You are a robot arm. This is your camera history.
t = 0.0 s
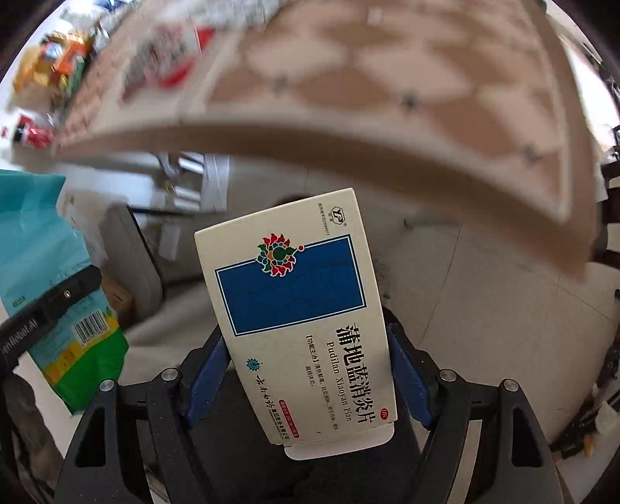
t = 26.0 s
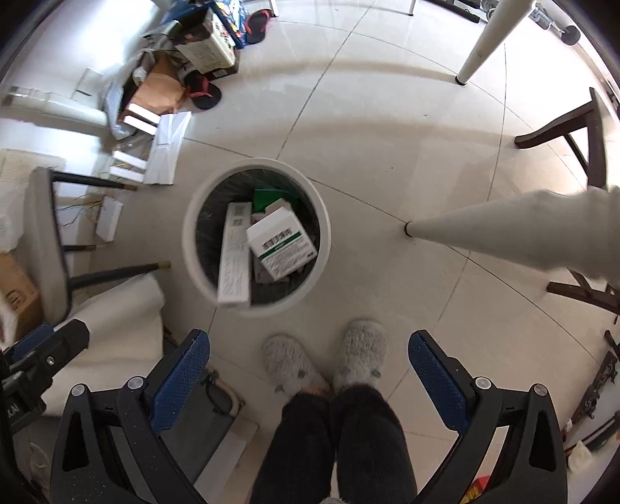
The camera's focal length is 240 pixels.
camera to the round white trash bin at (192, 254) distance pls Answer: 33.7cm.
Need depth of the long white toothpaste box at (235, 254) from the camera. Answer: 34.0cm.
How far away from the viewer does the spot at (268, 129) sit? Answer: 56.4cm.
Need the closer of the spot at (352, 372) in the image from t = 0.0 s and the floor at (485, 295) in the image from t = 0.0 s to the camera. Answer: The spot at (352, 372) in the image from t = 0.0 s.
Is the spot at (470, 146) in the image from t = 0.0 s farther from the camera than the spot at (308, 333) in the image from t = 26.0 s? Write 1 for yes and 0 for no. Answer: 0
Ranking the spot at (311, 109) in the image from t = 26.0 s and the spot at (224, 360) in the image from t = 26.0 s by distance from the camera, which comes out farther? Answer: The spot at (224, 360) in the image from t = 26.0 s.
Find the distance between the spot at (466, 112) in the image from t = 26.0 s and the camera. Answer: 50.2cm.
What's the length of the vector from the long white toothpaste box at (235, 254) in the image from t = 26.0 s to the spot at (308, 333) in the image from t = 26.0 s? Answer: 37.2cm.
